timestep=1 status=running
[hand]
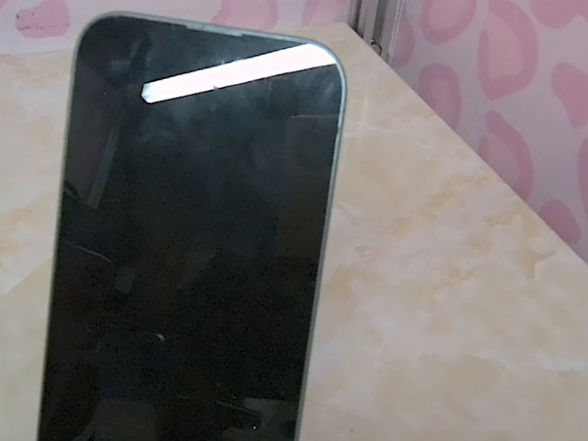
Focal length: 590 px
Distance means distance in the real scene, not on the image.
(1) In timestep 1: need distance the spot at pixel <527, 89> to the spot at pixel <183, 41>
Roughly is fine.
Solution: About 310 mm, straight-line.
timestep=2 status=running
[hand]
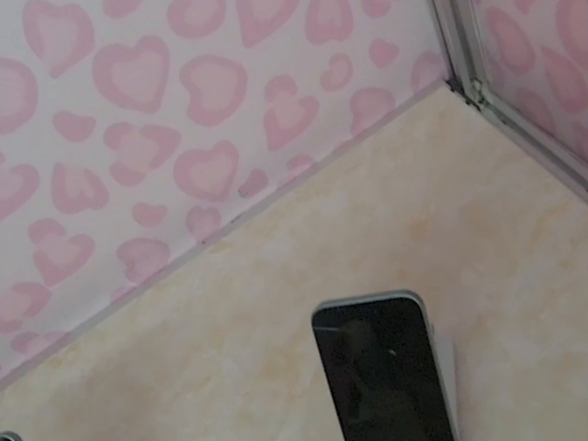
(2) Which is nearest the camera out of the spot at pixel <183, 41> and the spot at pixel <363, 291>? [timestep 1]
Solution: Looks like the spot at pixel <183, 41>.
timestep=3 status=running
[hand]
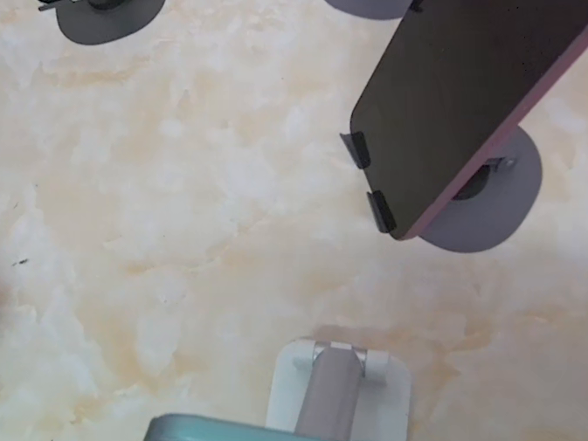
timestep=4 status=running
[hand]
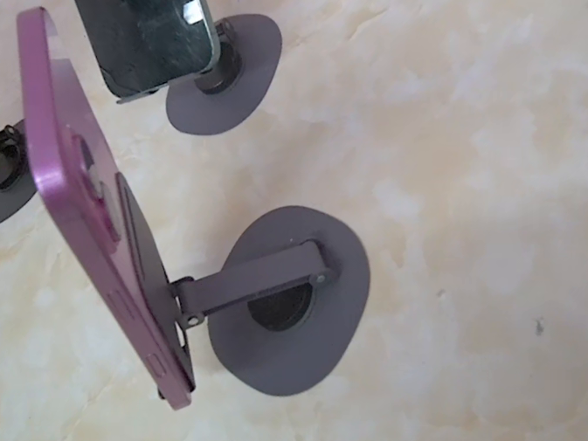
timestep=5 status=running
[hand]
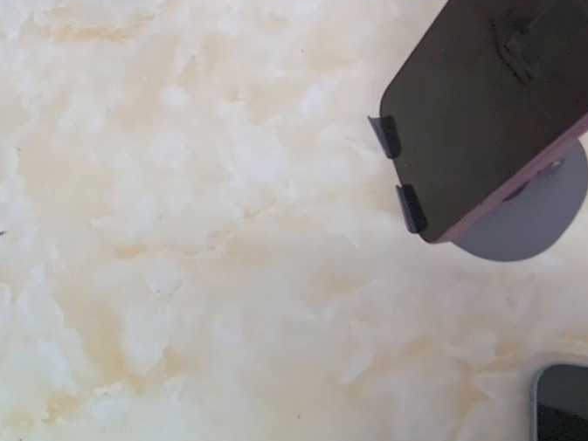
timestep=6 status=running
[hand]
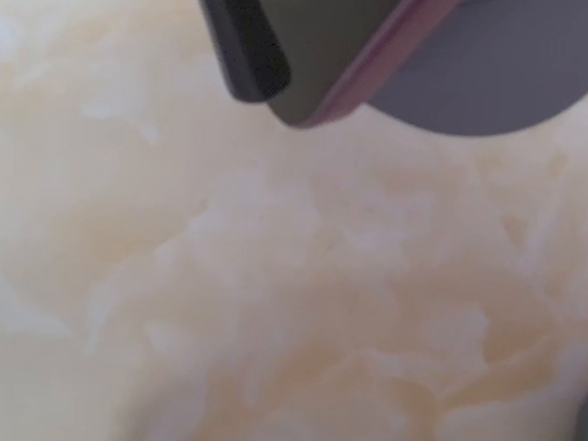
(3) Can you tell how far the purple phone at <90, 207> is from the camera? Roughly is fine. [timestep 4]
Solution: About 144 mm.
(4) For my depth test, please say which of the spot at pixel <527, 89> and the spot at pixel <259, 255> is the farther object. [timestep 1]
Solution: The farther one is the spot at pixel <527, 89>.
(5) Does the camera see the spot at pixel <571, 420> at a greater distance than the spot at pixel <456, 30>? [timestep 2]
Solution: No.
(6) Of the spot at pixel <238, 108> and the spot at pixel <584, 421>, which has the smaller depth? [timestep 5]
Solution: The spot at pixel <584, 421> is closest.
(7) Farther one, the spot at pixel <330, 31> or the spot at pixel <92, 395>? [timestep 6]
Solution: The spot at pixel <92, 395> is the farther one.
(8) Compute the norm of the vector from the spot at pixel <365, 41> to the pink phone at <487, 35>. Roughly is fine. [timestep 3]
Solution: Roughly 166 mm in a straight line.
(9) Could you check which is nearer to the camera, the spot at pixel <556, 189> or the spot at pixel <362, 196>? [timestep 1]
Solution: Should be the spot at pixel <362, 196>.
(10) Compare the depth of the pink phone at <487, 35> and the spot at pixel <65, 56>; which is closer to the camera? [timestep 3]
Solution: The closer one is the pink phone at <487, 35>.
